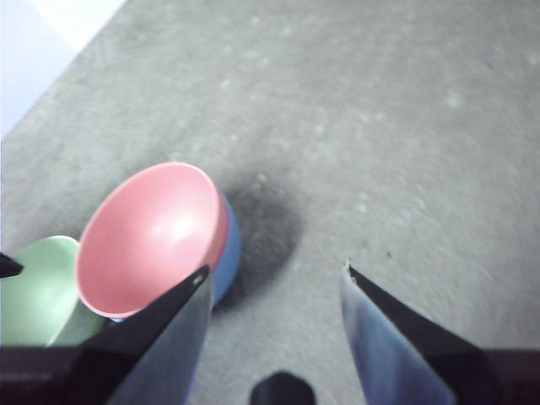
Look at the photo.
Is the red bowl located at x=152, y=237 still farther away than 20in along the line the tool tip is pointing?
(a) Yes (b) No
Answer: b
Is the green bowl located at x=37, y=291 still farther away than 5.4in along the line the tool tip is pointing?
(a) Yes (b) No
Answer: a
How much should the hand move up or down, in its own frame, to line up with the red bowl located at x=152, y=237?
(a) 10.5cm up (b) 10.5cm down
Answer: b
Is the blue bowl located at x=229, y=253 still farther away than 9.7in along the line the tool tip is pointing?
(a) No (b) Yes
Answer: a
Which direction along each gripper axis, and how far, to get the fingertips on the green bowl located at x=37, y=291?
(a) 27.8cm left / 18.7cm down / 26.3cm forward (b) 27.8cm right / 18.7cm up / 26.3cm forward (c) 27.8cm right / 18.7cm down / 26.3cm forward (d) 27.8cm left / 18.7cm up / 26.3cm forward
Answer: a
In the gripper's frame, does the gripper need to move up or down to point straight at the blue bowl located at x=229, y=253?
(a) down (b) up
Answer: a
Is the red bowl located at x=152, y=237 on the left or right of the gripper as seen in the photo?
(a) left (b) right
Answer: a
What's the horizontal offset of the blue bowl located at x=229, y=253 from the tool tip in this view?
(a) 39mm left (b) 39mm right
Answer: a
